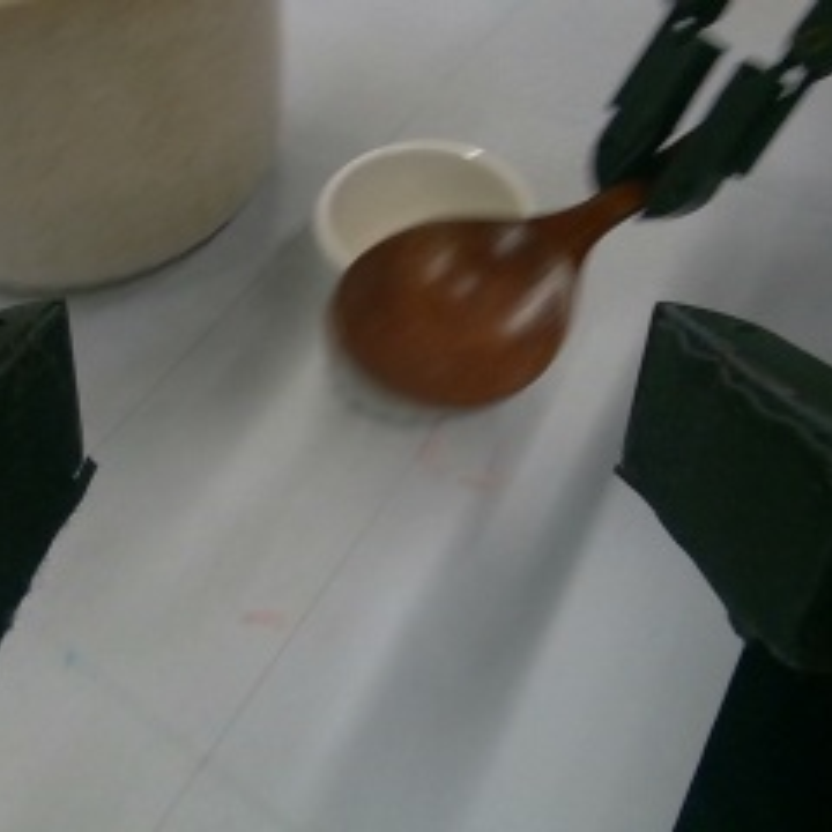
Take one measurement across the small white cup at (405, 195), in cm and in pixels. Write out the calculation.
True size ≈ 6.0 cm
Endpoints: (314, 223), (503, 166)
Apparent size = √((503 - 314)² + (223 - 166)²) = 197 px
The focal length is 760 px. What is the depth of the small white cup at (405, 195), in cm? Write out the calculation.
Depth = focal length × true size / apparent size = 760 × 6.0 / 197 = 23.1 cm
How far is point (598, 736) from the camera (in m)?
0.202
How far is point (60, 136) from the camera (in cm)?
22.1
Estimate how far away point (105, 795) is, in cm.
19.9
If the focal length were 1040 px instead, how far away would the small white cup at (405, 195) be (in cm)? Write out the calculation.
Depth = focal length × true size / apparent size = 1040 × 6.0 / 197 = 31.7 cm
